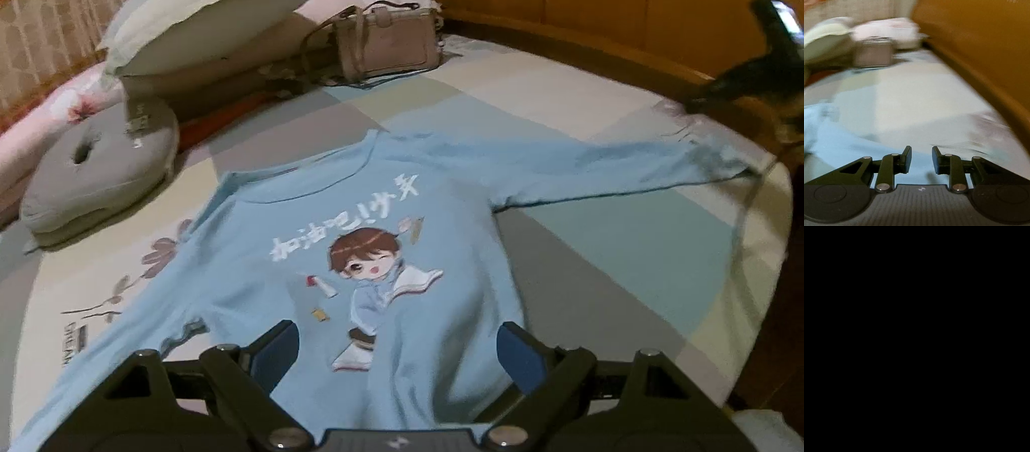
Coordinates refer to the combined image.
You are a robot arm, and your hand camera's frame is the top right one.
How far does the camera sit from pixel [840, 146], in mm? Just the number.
259
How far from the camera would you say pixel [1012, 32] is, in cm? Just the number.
22.3
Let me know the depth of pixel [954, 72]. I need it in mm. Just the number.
525
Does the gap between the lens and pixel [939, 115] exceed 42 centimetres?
no
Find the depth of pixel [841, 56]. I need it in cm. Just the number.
64.0
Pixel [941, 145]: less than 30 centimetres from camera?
yes
